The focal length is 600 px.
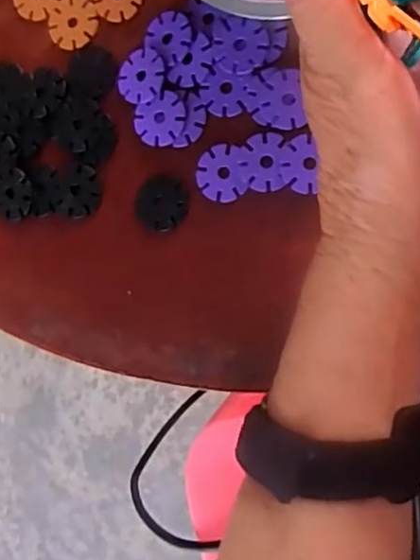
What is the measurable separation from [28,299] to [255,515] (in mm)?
208

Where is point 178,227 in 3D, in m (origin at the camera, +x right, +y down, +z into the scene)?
(-0.017, -0.031, 0.346)

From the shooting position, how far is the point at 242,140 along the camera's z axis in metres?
0.33

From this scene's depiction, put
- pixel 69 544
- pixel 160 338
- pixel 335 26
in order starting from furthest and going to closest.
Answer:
pixel 69 544, pixel 160 338, pixel 335 26

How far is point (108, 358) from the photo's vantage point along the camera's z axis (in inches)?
14.28

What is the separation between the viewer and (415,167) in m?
0.19

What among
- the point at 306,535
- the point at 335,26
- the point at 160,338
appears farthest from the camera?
the point at 160,338

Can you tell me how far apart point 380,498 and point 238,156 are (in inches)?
7.31

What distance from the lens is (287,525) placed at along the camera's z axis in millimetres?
221

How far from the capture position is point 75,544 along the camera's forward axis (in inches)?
39.01

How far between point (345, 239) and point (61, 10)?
0.843 feet

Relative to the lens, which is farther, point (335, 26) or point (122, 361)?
point (122, 361)

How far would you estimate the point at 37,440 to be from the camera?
101.8 centimetres

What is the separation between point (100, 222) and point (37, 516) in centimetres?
78.5

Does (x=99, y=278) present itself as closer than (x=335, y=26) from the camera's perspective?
No

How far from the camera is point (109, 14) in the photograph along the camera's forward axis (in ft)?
1.15

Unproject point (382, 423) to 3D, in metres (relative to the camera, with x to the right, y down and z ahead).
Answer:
(0.063, 0.051, 0.220)

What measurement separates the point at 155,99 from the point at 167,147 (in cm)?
2.8

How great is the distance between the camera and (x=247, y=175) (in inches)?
12.89

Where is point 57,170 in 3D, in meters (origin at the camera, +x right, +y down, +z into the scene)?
(-0.090, -0.067, 0.362)

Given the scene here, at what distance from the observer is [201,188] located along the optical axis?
1.107 feet

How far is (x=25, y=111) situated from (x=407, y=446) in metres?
0.28
